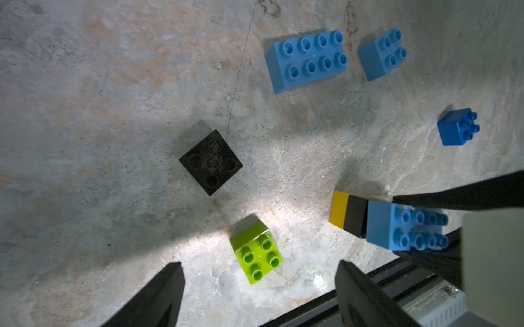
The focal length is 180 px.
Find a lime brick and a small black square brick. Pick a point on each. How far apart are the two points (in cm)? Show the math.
Lime brick: pixel (253, 244), depth ≈ 14.3 cm
Small black square brick: pixel (211, 162), depth ≈ 12.6 cm
Offset across the image ≈ 6.6 cm
Depth offset = 14.3 − 12.6 = 1.7 cm
Total distance = √(offset across the image² + depth offset²) = √(6.6² + 1.7²) = 6.8 cm
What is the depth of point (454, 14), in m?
0.23
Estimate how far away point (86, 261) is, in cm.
12.3
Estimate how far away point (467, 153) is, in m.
0.26
